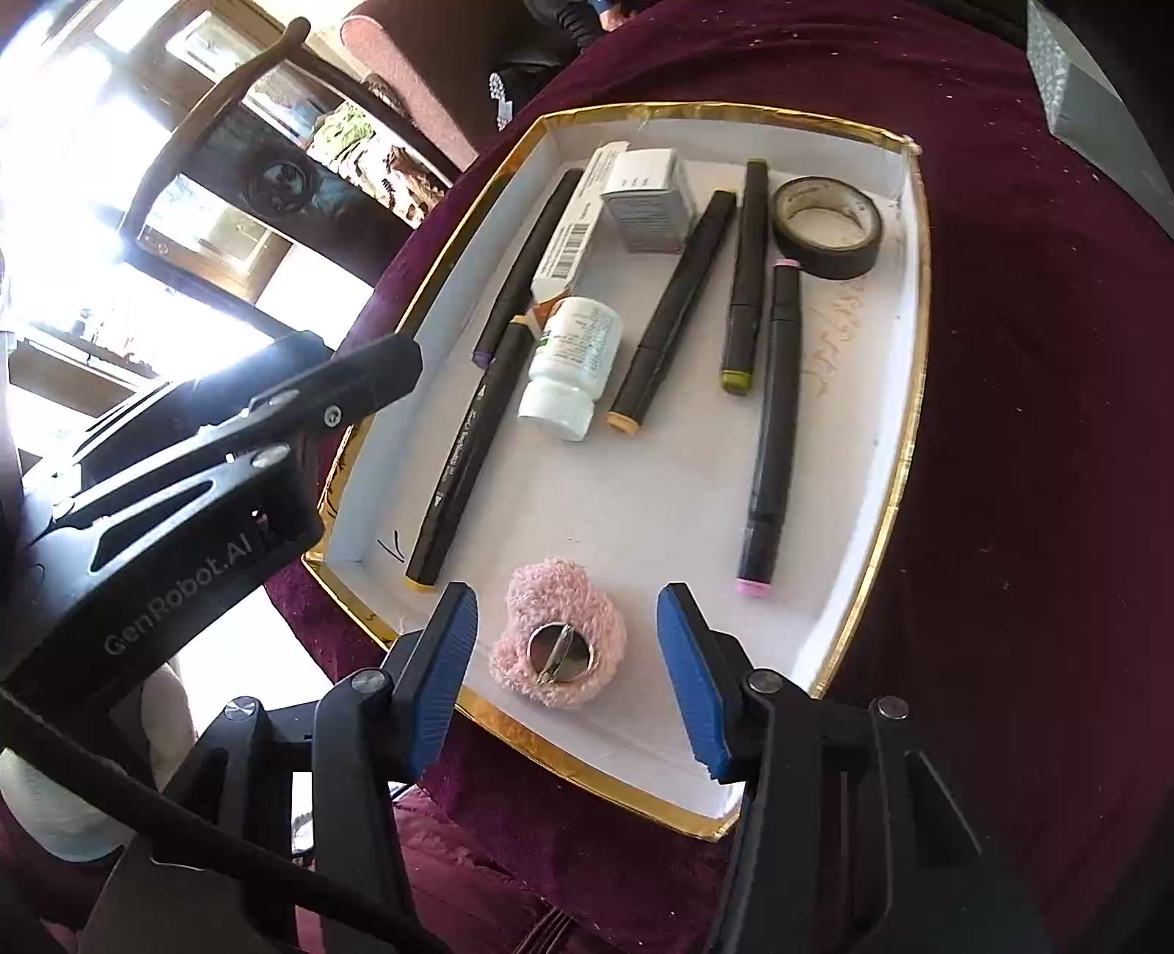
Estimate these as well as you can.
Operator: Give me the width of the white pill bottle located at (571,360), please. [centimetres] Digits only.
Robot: 3.2
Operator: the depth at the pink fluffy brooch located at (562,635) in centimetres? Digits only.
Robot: 15.4
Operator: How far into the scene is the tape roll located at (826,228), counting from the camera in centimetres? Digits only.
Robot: 16.1
